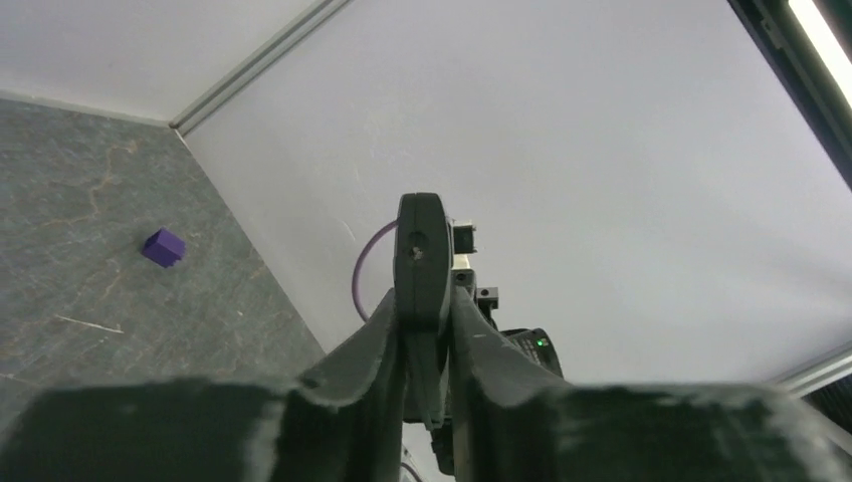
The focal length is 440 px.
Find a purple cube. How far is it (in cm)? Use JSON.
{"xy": [164, 250], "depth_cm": 59.1}
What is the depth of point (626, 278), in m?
0.79
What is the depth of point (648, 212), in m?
0.77
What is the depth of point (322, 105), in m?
0.82
